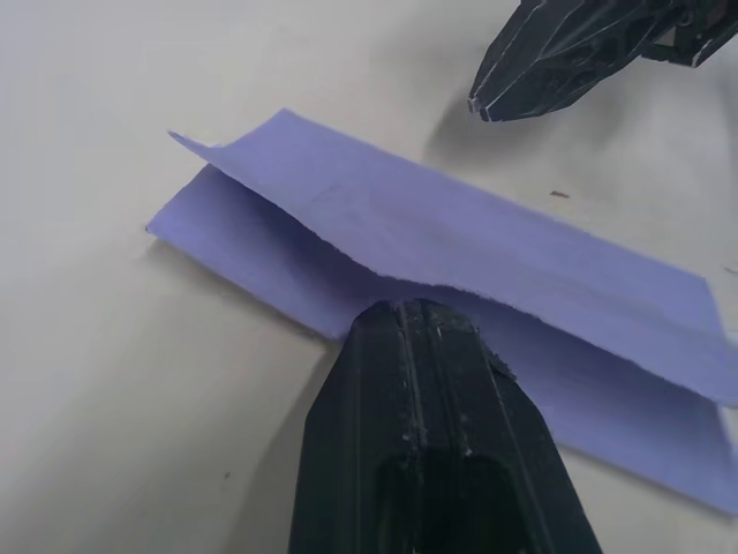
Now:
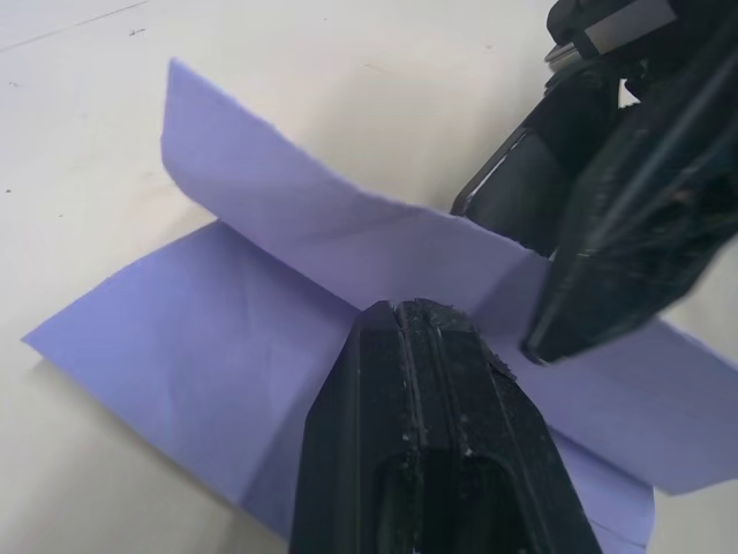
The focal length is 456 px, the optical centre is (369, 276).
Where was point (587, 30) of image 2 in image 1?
out of view
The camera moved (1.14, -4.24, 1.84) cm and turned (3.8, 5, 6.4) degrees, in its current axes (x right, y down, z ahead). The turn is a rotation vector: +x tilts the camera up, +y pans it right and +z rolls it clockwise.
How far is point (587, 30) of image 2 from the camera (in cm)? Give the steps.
Match in image 1: out of view, so can't triangulate
Depth ≈ 10.9 cm
